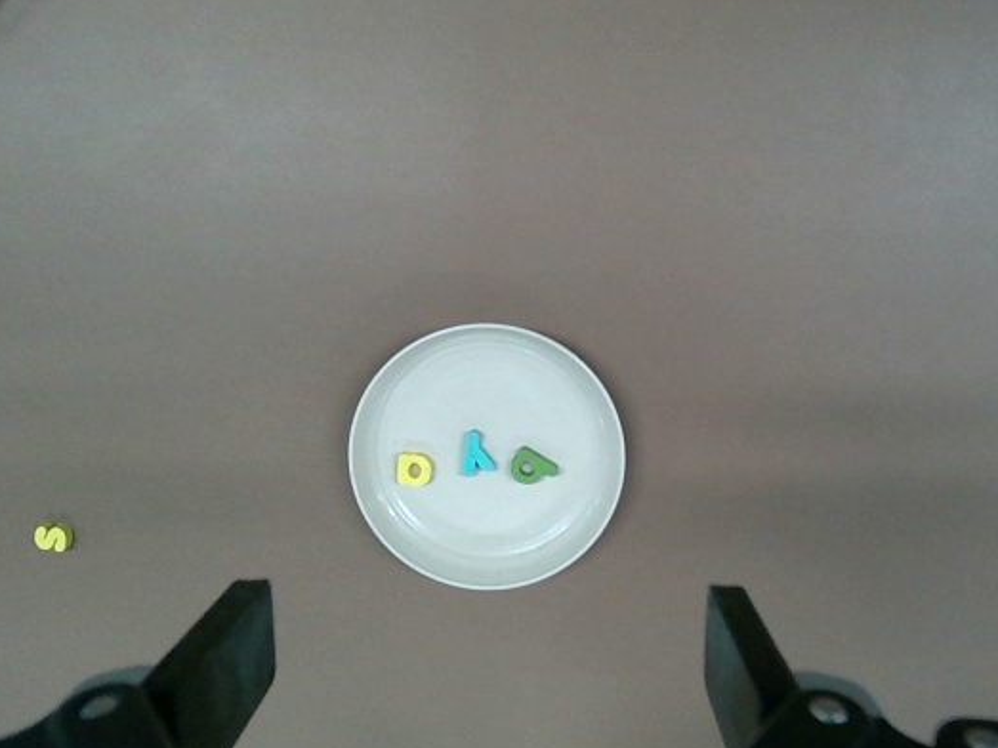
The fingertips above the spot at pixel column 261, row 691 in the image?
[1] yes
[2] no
1
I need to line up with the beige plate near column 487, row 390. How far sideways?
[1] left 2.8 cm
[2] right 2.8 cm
1
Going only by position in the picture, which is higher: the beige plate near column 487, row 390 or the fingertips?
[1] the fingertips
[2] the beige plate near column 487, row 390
2
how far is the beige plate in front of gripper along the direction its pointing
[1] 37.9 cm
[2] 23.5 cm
1
